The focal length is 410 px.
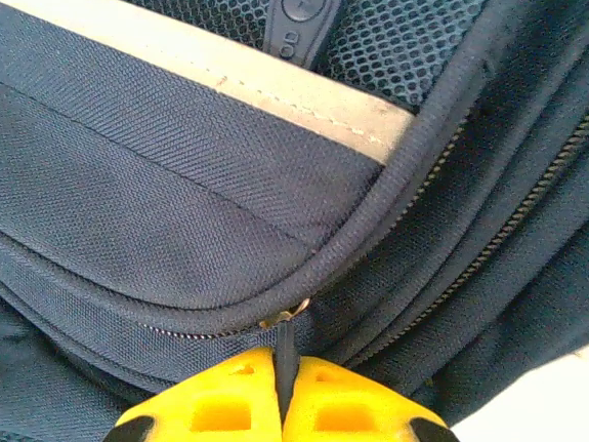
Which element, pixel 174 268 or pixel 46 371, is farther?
pixel 46 371

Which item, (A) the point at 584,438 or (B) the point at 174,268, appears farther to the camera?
(A) the point at 584,438

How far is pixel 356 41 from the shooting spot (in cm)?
8.8

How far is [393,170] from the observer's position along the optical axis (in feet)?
0.268

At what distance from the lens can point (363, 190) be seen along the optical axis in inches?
3.32

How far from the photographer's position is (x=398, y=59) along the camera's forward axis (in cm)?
8.6

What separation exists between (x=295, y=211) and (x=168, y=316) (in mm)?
39

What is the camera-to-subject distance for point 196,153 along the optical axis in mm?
89

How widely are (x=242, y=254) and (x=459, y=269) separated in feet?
0.192

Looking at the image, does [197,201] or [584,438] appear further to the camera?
[584,438]

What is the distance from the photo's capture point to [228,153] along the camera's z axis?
88 millimetres

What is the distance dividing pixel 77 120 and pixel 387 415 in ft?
0.302

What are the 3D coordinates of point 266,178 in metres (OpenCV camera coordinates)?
(-0.006, -0.009, 0.087)

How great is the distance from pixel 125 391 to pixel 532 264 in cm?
12.6

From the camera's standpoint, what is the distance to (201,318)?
0.302ft

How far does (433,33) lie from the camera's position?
85mm

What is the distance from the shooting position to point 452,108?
8.1cm

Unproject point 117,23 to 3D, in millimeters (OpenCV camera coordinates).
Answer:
(-40, -45, 90)

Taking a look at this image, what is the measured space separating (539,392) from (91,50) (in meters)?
0.163

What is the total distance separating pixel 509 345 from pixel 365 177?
0.071m

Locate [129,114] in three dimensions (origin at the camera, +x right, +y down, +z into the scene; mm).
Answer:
(-38, -24, 91)
